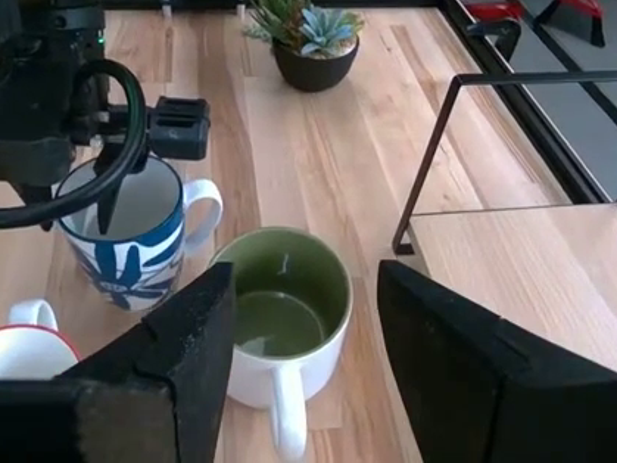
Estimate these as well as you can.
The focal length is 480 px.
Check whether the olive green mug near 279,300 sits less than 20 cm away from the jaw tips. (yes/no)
no
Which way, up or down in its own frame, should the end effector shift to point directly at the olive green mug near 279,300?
down
